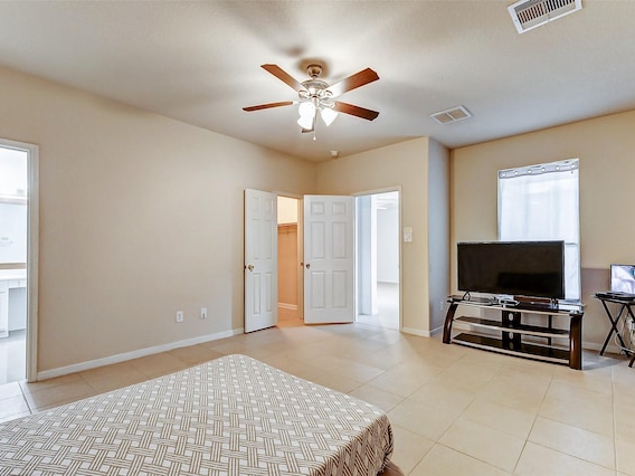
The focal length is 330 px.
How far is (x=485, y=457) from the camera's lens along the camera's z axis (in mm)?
1908

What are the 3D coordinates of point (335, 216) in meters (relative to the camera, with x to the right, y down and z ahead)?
(0.30, -0.36, 5.30)

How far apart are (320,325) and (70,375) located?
3126 mm

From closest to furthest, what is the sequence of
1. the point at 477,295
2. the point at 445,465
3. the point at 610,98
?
the point at 445,465 → the point at 610,98 → the point at 477,295

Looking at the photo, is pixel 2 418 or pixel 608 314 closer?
pixel 2 418

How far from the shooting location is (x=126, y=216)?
3.51 meters

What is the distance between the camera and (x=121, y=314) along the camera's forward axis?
3454 mm

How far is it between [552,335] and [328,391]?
3.06 meters

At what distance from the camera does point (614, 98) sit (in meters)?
3.34

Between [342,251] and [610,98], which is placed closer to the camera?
[610,98]

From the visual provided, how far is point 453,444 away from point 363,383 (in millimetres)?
980

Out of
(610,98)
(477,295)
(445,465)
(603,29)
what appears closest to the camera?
(445,465)

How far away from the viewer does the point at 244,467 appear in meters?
1.06

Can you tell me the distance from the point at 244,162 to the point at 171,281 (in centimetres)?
191

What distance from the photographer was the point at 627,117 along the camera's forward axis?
366 centimetres

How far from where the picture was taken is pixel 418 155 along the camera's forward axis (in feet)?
15.0

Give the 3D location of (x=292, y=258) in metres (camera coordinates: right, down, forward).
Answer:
(-0.50, 0.41, 6.44)

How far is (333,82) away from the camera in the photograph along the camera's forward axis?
3.03 m

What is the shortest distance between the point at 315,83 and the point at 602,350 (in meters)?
4.11

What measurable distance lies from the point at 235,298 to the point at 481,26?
394cm

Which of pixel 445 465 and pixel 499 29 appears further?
pixel 499 29

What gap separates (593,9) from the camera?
6.88 ft

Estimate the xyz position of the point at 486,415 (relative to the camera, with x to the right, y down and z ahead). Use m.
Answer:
(1.23, 1.29, 2.38)
